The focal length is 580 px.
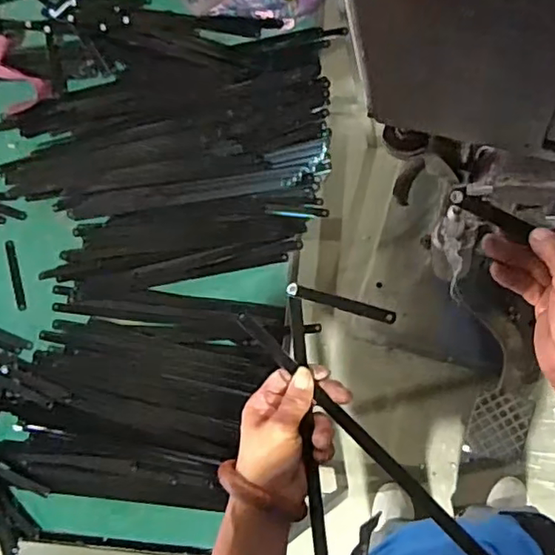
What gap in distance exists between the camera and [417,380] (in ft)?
4.780

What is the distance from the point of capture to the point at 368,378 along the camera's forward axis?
1.526 metres

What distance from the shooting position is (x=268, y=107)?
821 millimetres

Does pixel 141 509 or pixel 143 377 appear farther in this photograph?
pixel 143 377

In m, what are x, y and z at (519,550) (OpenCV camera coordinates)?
(0.198, 0.223, 0.425)

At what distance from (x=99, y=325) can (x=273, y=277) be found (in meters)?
0.260

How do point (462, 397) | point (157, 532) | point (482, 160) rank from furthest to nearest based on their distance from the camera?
point (462, 397), point (157, 532), point (482, 160)

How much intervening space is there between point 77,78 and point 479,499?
1200 mm

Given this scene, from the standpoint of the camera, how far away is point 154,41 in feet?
3.095

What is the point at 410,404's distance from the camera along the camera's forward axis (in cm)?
146.7

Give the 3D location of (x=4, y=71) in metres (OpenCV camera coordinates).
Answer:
(-0.374, -0.281, 0.953)

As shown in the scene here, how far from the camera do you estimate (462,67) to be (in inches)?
9.26

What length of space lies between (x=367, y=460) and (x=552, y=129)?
4.332 feet

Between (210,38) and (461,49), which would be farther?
(210,38)

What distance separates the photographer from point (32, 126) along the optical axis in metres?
0.965

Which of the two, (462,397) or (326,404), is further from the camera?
(462,397)

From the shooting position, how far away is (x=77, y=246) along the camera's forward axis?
0.892 meters

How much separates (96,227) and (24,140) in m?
0.189

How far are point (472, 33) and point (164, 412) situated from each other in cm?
67.4

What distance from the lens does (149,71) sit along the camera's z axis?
0.927 meters

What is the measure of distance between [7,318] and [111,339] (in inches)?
6.09

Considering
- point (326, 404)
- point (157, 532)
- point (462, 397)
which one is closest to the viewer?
point (326, 404)

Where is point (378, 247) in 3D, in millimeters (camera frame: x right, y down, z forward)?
(260, -71, 1470)
